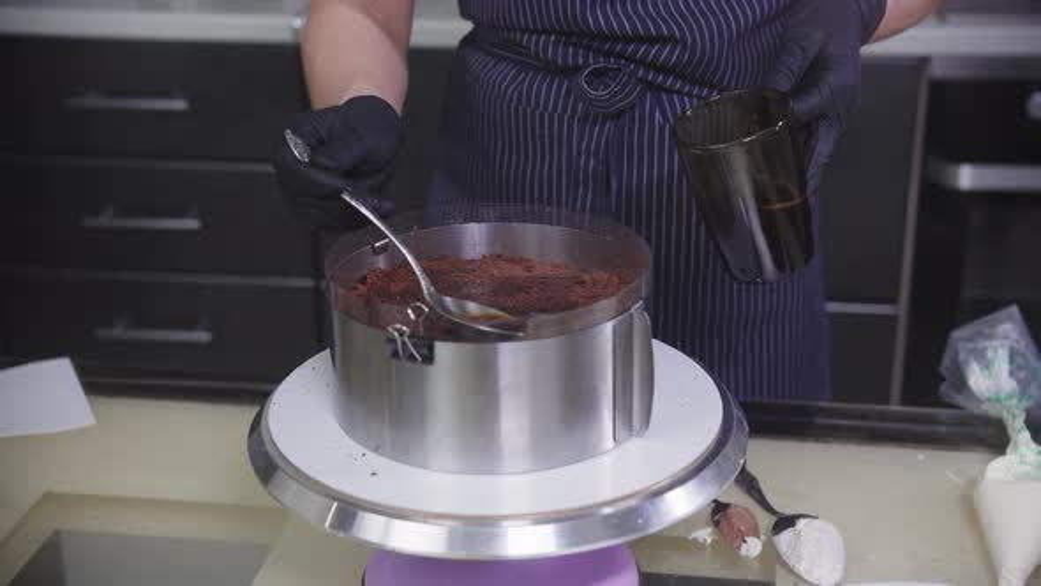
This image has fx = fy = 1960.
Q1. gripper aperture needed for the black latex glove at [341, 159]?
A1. Approximately 0.10 m.

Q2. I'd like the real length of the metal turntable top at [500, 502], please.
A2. Around 0.28 m, longest side.

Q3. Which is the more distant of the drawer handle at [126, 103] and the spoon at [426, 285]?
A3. The drawer handle, I'd say.

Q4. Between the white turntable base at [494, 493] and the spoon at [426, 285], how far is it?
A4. Around 0.14 m.

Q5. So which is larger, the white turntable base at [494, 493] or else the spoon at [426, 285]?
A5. In real life, the white turntable base.

